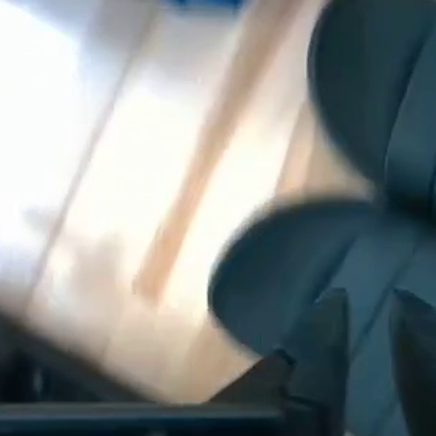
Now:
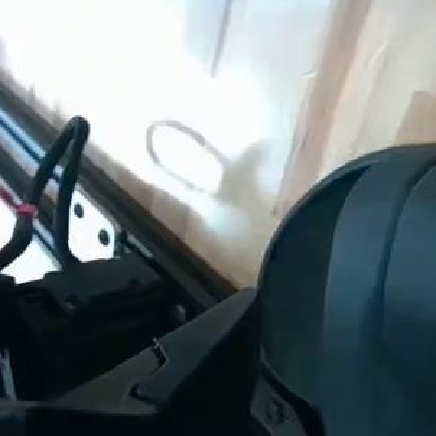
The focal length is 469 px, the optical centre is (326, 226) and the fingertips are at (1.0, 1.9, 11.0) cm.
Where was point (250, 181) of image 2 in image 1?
[109, 273]
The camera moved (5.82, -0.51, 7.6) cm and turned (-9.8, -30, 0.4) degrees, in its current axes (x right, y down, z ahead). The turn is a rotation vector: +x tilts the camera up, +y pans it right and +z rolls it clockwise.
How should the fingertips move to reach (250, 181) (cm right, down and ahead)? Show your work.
In image 1: (109, 273)
Lens distortion: small
With the camera's turn undone = (109, 273) rotated by (9.8, 30, -0.4) degrees = (369, 191)
Parallax in x = 369 - 250 = 119 px
Pixels from centre = 369 - 326 = 43 px
Depth = (focal length × move right - pixels from centre × move ahead) / parallax = (469 × 5.82 - 43 × 7.6) / 119 = (2729.58 - 326.8) / 119 = 2402.78 / 119 = 20.2 cm
Right of the camera = (x - centre x) × depth / focal length = (250 - 326) × 20.2 / 469 = -3.3 cm
Down from the camera = (y - centre y) × depth / focal length = (181 - 226) × 20.2 / 469 = -1.9 cm
Offset = (right, down, depth) - fingertips = (-3.3, -1.9, 20.2) - (1.0, 1.9, 11.0) = (-4.3, -3.8, 9.2) cm
If I closed now, would that point be between the fingertips? no
